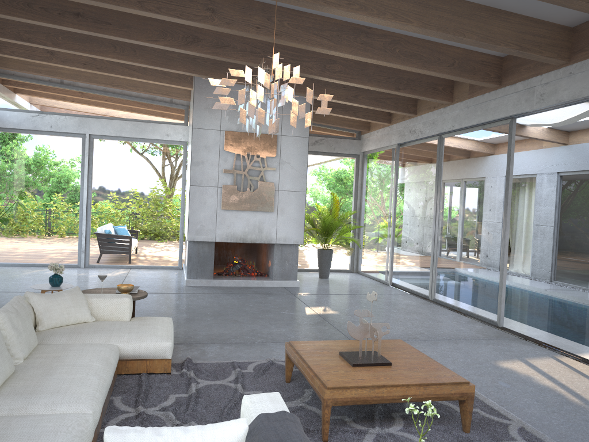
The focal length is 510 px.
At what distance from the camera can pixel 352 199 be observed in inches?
457

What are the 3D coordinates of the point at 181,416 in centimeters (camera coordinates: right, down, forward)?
(-76, 131, 342)

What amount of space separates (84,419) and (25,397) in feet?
1.46

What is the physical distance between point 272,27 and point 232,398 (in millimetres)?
4138

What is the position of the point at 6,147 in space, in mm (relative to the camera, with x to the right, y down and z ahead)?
(-5586, -1423, 9897)

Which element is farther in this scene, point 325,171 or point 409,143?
point 325,171

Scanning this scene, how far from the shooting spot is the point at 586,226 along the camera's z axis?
10667 millimetres

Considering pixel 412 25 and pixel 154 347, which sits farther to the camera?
pixel 412 25

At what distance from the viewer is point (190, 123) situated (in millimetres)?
9840

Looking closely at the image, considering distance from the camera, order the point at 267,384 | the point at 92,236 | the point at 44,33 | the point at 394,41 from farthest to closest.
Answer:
the point at 92,236, the point at 44,33, the point at 394,41, the point at 267,384

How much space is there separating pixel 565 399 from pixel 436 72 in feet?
13.2

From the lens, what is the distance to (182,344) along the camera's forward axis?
205 inches

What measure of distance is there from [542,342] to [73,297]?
5127 mm

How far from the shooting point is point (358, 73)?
7.38m

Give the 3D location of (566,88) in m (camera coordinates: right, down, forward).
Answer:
(2.95, -1.43, 5.54)

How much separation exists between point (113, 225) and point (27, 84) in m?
3.17

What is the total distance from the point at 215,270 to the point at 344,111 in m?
3.95

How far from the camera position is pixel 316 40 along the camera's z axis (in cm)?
602

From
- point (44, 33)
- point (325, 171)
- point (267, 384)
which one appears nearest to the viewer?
point (267, 384)

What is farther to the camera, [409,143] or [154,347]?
[409,143]

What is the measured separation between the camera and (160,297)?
7550mm

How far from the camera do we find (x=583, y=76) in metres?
5.31

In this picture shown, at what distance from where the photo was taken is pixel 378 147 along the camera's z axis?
10547 millimetres
